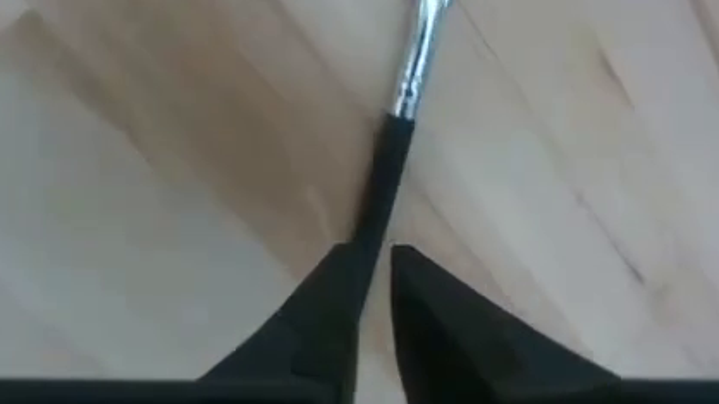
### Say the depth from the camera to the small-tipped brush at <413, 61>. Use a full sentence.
The distance from the camera to the small-tipped brush at <413, 61> comes out to 0.117m.

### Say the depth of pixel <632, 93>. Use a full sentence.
The distance from the camera to pixel <632, 93> comes out to 0.135m.

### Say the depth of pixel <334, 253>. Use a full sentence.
The distance from the camera to pixel <334, 253> comes out to 0.100m.

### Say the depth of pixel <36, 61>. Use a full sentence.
The distance from the camera to pixel <36, 61> comes out to 0.096m.

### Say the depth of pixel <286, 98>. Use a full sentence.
The distance from the camera to pixel <286, 98> comes out to 0.112m.

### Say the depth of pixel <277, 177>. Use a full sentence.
The distance from the camera to pixel <277, 177> comes out to 0.117m.

